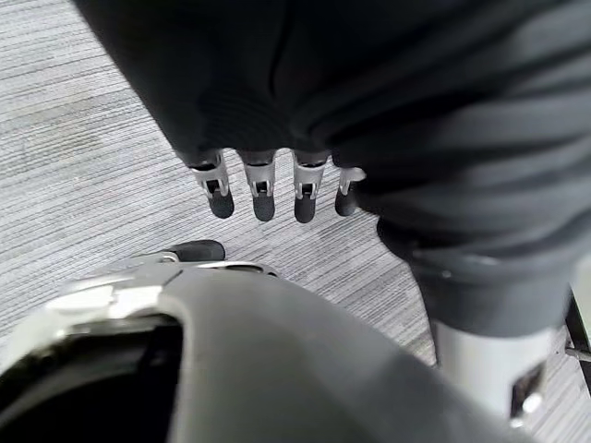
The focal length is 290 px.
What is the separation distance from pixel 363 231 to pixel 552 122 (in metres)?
0.687

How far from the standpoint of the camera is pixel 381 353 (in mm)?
71

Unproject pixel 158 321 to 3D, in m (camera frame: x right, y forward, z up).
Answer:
(-0.036, 0.073, -0.021)

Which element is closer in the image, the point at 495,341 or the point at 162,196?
the point at 495,341

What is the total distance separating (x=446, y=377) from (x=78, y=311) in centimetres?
9.6

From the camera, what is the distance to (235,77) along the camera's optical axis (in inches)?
2.53

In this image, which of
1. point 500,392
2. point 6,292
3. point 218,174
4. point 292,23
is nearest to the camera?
point 292,23

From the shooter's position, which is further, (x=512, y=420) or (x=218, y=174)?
(x=218, y=174)

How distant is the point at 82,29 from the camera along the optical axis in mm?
520

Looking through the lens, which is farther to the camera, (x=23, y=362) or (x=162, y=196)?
(x=162, y=196)

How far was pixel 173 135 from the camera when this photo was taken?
0.316 feet

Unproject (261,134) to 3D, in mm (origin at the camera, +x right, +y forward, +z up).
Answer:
(-12, 87, 32)

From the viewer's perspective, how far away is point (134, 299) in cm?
7.5

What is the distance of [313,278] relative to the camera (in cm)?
68.0

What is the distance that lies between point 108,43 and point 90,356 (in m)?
0.071

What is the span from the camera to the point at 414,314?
78.4 cm

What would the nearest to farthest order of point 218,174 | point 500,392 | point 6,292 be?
point 500,392
point 218,174
point 6,292

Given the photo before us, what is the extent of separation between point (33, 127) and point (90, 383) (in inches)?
25.23

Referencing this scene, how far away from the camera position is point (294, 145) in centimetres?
9.4

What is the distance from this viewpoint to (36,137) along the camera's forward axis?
1.639ft

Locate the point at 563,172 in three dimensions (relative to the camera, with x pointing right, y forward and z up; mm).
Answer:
(46, 50, 12)

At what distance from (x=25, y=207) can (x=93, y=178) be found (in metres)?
0.116

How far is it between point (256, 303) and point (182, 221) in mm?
569
